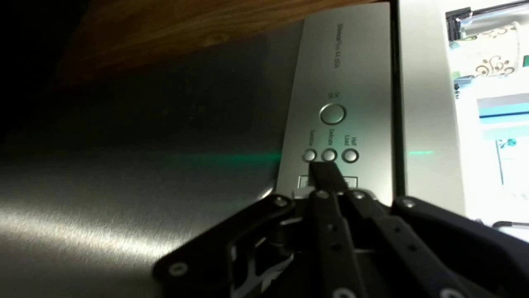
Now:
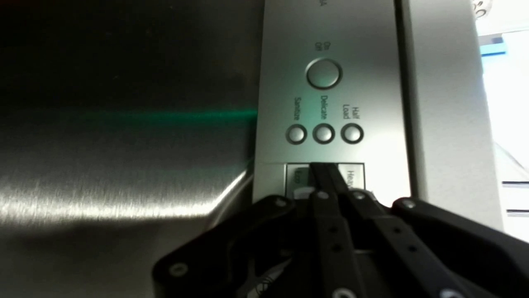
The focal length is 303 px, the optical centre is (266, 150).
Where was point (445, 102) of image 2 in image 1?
[426, 134]
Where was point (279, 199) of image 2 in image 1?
on the gripper
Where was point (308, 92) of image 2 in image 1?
[320, 126]
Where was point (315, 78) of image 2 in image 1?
[326, 116]
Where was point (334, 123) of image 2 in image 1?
[337, 148]
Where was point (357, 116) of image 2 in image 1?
[355, 143]
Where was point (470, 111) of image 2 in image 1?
[446, 141]
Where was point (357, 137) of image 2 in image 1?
[353, 158]
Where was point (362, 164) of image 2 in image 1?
[356, 178]
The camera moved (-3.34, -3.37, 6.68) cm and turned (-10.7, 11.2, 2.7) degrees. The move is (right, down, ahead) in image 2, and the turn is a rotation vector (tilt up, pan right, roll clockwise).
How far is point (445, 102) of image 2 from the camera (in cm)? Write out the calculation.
Match in image 1: (426, 134)
Lens distortion: small
Without the rotation = (426, 134) rotated by (10.7, -11.2, -2.7) degrees = (358, 74)
Disparity in x = 358 − 445 = -87 px
Pixels from centre = 358 − 266 = 92 px
Depth = (focal length × move right − pixels from centre × move ahead) / disparity = (303 × (-3.34) − 92 × 6.68) / (-87) = (-1012.02 − 614.56) / (-87) = -1626.58 / (-87) = 18.7 cm
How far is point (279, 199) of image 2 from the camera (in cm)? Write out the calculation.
Match in image 1: it moves with the camera, so can't triangulate
Depth ≈ 12.0 cm
